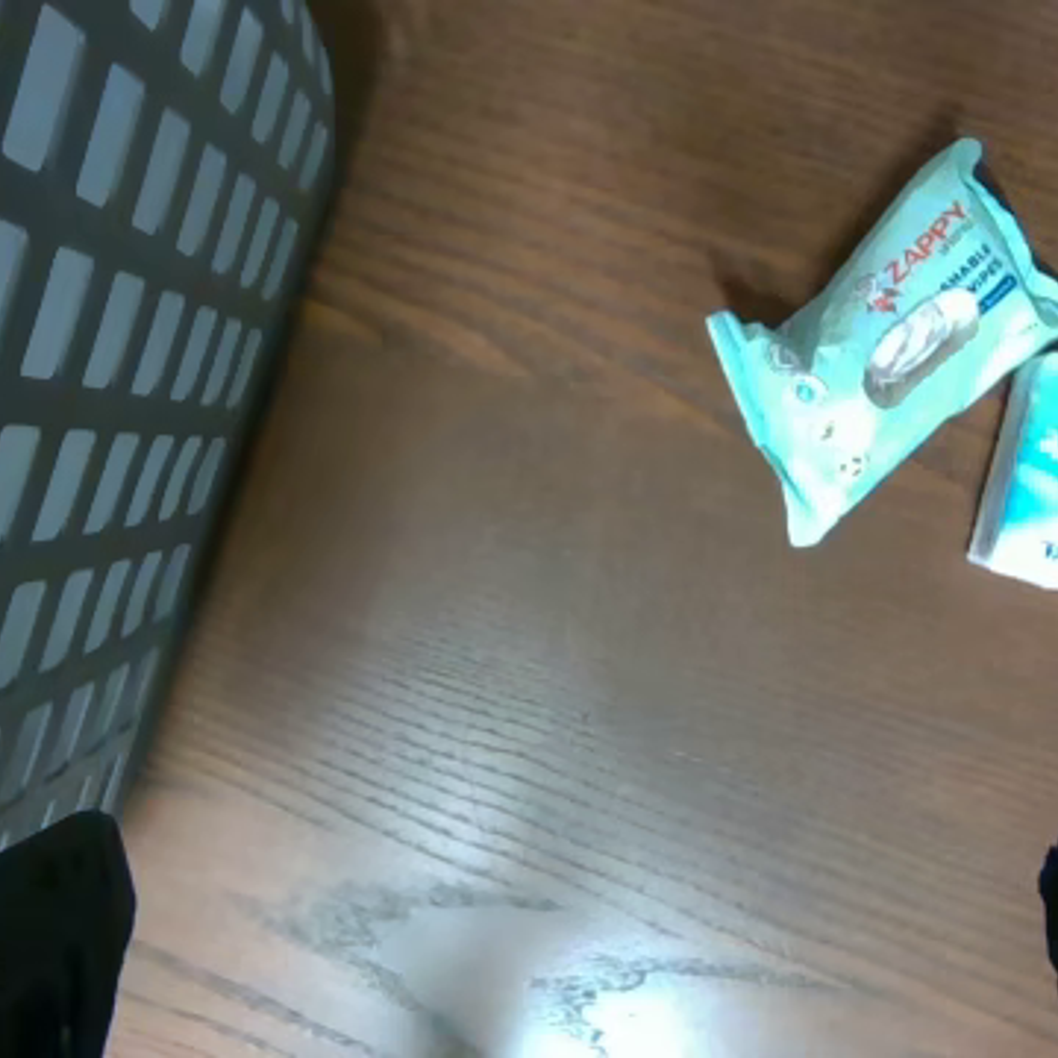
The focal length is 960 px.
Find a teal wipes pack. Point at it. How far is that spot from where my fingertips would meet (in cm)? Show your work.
Where the fingertips would meet: pixel (569, 869), depth: about 9.5 cm
Teal wipes pack: pixel (938, 310), depth: about 29.6 cm
Ahead = object depth - fingertip depth = 29.6 - 9.5 = 20.1 cm
Right of the fingertips: about 11.3 cm
Down from the fingertips: about -10.3 cm
Total distance = sqrt(ahead^2 + right^2 + down^2) = sqrt(20.1^2 + 11.3^2 + (-10.3)^2) = 25.3 cm
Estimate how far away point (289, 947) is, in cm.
35.9
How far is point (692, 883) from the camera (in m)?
0.347
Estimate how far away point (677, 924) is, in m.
0.348
